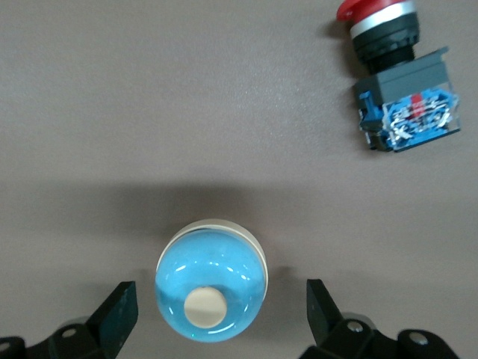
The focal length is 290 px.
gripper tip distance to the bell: 32 mm
